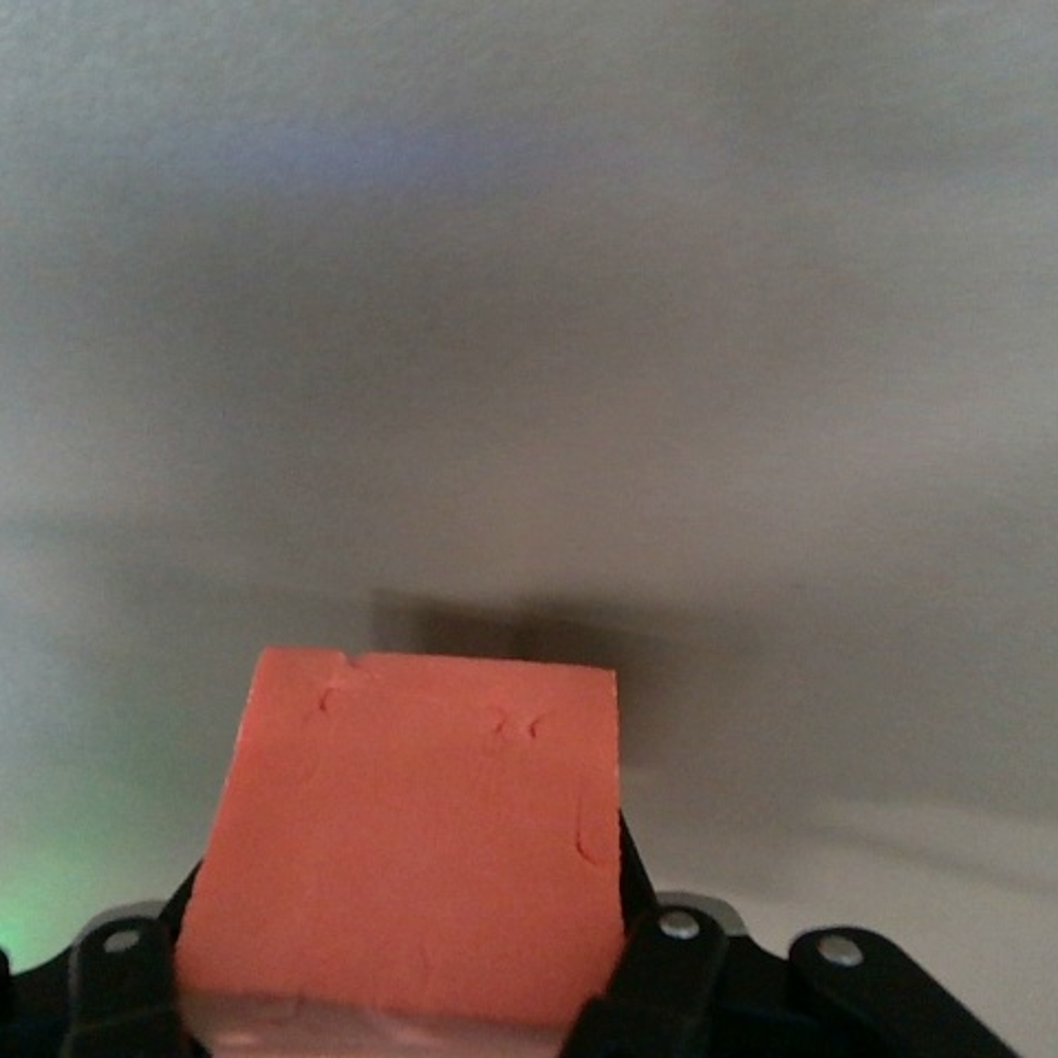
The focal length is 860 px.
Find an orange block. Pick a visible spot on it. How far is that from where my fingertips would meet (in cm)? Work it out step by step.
Where the fingertips would meet: at (427, 843), depth ≈ 16.4 cm
Orange block: at (413, 858), depth ≈ 11.7 cm
Forward = object depth − fingertip depth = 11.7 − 16.4 = -4.7 cm
Right of the fingertips ≈ 0.1 cm
Down from the fingertips ≈ -1.5 cm
Straight-line distance = √(forward² + right² + down²) = √((-4.7)² + 0.1² + (-1.5)²) = 4.9 cm
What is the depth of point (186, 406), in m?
0.153
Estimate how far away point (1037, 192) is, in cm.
10.0
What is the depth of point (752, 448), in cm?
12.8
